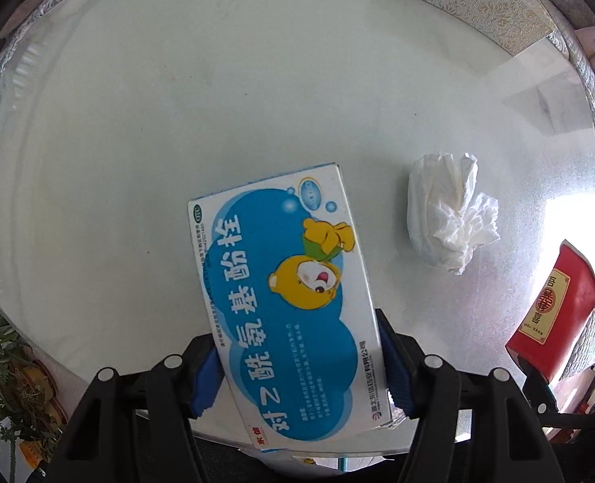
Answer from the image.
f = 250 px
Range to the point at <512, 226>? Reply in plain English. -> It's roughly 12.3 cm from the lens.
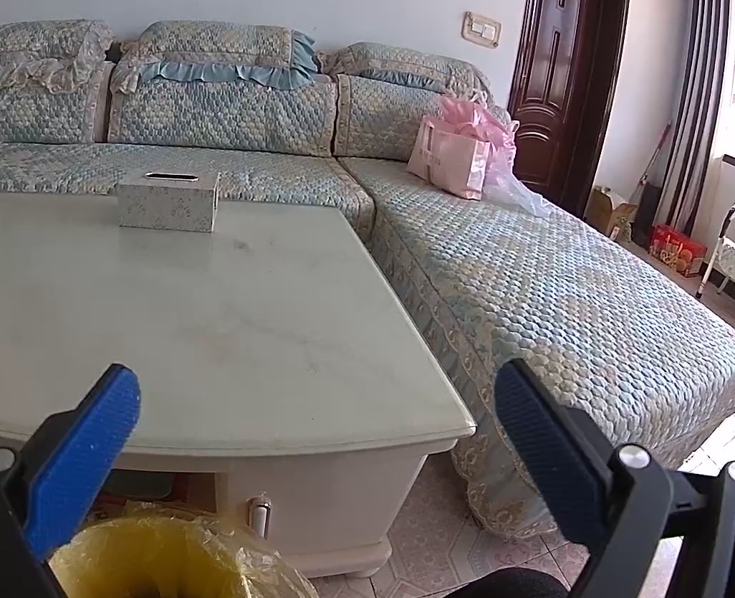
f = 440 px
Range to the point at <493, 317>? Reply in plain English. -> It's roughly 85.1 cm from the lens.
